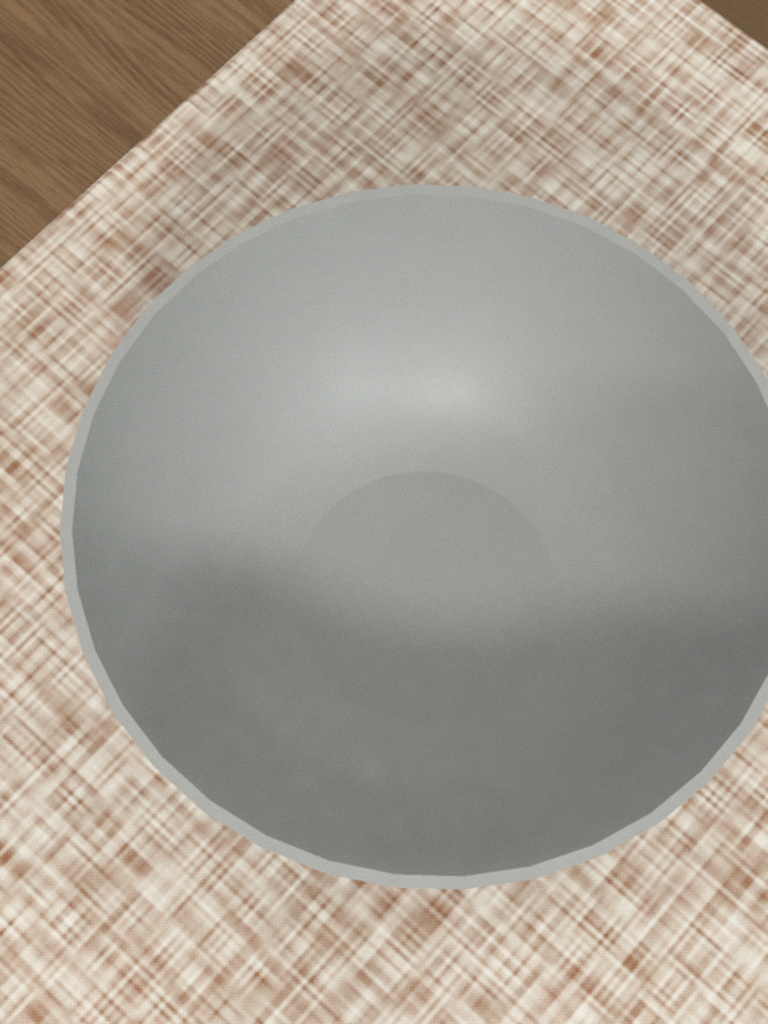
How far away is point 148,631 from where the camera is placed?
0.465 meters

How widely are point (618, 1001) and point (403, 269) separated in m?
0.207

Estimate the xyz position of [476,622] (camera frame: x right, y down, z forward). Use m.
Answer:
(0.026, 0.031, 0.501)

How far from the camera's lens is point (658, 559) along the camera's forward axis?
49.2 cm

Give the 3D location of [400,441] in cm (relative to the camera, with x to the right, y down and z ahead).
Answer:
(0.5, -2.1, 51.7)

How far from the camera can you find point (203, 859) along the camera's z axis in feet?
1.577

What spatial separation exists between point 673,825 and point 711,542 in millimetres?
79

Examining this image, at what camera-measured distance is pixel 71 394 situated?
0.528 m

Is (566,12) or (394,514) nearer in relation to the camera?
(394,514)

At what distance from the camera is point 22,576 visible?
50.8 cm

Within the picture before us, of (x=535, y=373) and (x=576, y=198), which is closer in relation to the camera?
(x=535, y=373)

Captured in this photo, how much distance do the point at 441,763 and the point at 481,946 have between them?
5.0 centimetres

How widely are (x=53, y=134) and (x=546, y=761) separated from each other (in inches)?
46.80

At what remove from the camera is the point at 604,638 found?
0.495 meters

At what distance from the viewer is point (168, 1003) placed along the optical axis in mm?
468

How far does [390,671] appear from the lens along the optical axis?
495 mm
